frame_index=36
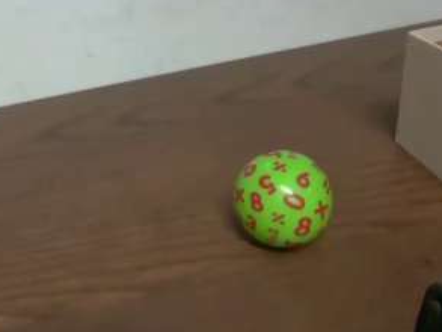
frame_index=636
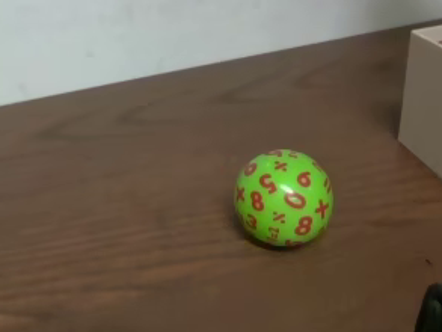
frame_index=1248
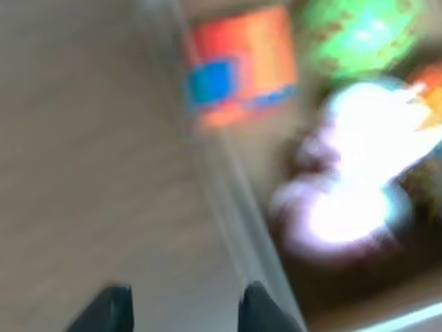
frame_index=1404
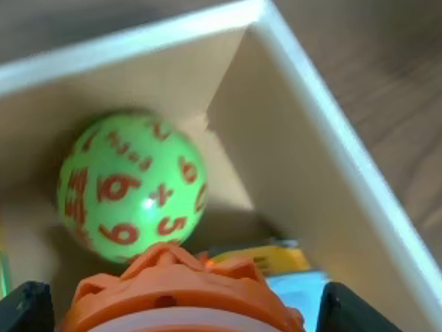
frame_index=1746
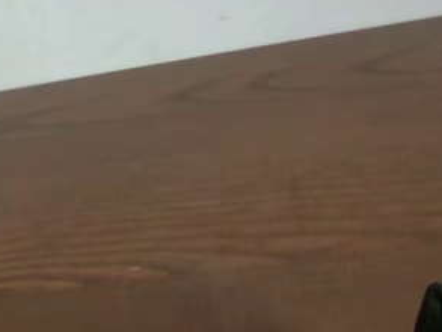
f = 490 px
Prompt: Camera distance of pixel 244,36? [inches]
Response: 23.4 inches.

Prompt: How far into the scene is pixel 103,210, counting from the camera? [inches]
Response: 15.4 inches.

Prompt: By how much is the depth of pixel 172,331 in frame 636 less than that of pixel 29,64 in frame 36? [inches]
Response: 10.2 inches.

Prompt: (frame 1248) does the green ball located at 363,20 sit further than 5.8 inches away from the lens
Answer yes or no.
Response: Yes.

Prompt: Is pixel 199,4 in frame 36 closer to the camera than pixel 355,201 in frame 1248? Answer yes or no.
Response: No.

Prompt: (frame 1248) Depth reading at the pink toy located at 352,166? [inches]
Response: 11.1 inches.

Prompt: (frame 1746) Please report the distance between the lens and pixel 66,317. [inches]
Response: 12.2 inches.

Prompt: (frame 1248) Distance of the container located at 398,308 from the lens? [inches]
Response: 9.4 inches.

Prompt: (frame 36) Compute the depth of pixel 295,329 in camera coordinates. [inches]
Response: 11.7 inches.

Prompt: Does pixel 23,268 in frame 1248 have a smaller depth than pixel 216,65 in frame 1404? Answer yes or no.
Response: No.

